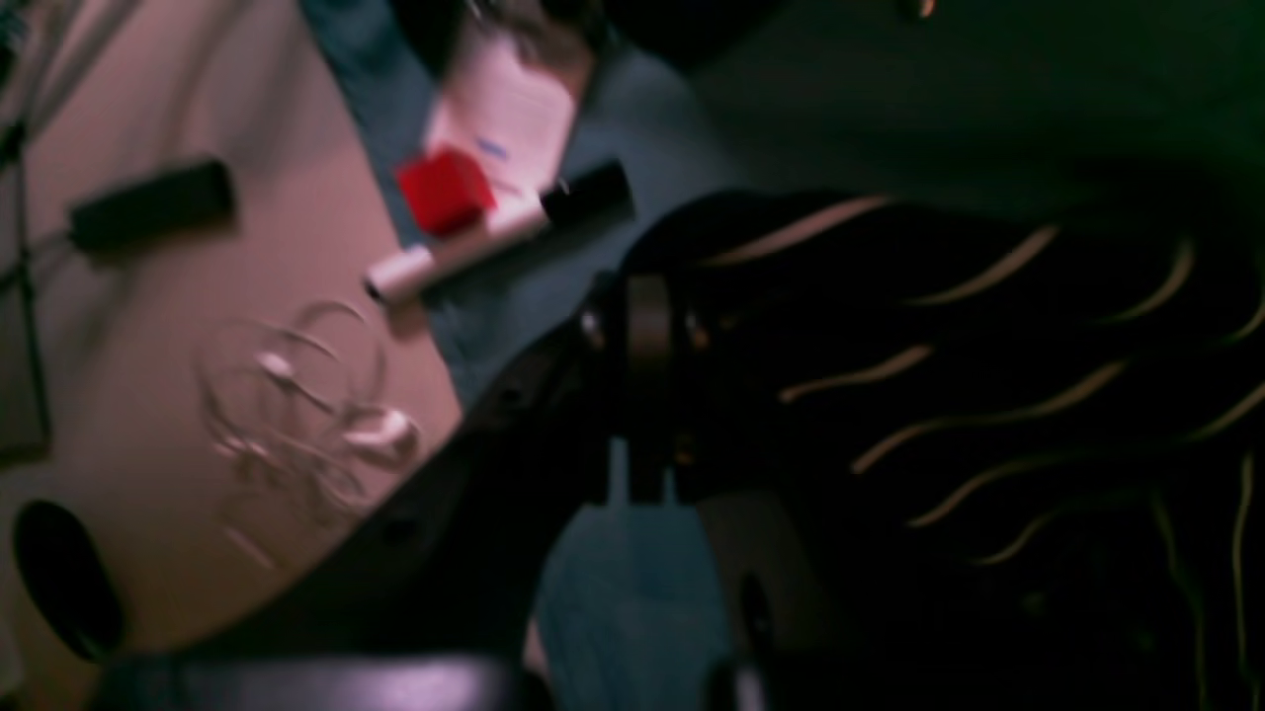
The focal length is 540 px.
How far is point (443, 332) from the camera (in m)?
0.28
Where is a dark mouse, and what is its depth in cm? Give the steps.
Position in the image: (59, 564)
Endpoints: (30, 503), (101, 658)
Apparent span = √((101 - 30)² + (658 - 503)²) = 170 px
Real span ≈ 11.2 cm
Distance from the camera = focal length × real span / apparent span = 540 × 11.2 / 170 = 35.6 cm
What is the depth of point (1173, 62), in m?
0.21
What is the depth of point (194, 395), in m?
0.32
